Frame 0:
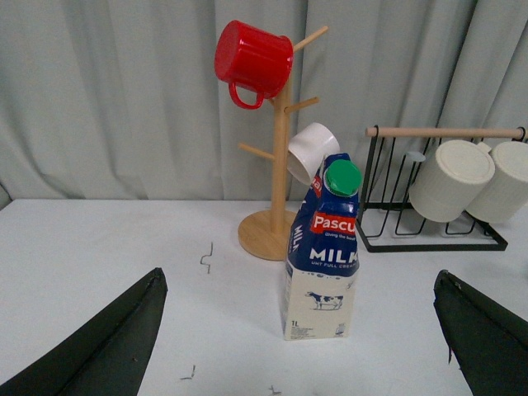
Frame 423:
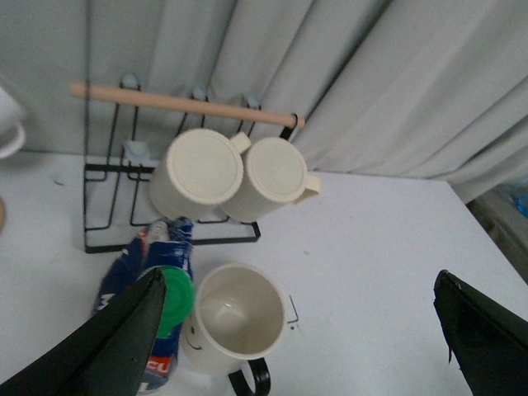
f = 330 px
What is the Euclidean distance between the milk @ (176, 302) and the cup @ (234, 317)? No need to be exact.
Approximately 22 centimeters.
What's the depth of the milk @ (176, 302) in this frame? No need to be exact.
It's about 18 centimeters away.
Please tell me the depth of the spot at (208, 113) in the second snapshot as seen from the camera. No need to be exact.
About 33 centimeters from the camera.
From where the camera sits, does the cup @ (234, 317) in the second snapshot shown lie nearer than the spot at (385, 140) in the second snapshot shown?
Yes
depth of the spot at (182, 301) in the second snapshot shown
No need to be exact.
Roughly 18 centimeters from the viewpoint.
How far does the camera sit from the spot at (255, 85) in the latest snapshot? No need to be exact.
That's 40 centimeters.
